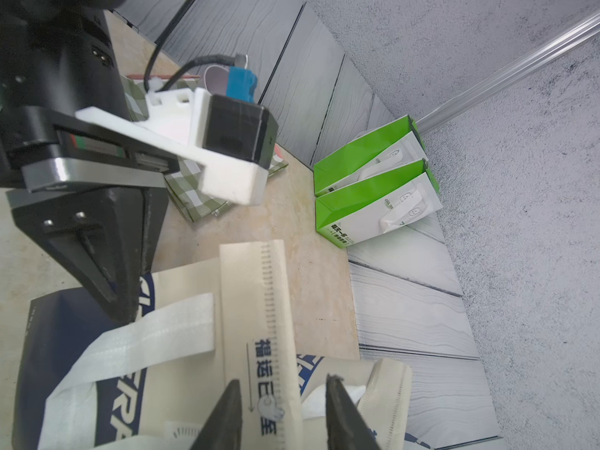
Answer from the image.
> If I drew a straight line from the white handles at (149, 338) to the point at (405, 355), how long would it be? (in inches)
About 23.8 in.
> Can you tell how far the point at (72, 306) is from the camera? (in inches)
About 6.6 in.
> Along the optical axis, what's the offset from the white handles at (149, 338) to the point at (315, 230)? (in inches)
About 20.4 in.
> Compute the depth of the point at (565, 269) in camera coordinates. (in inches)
About 18.6 in.
